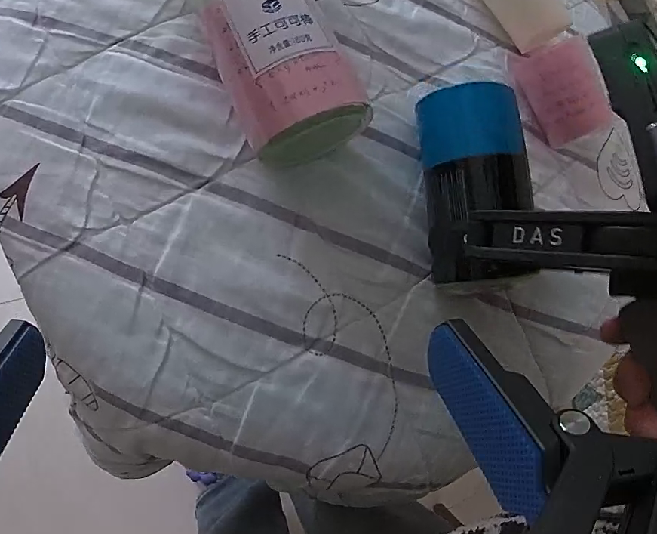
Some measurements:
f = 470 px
Locate a pink cup and estimate the distance from the camera (centimeters). Format: JSON -> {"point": [563, 93], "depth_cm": 27.7}
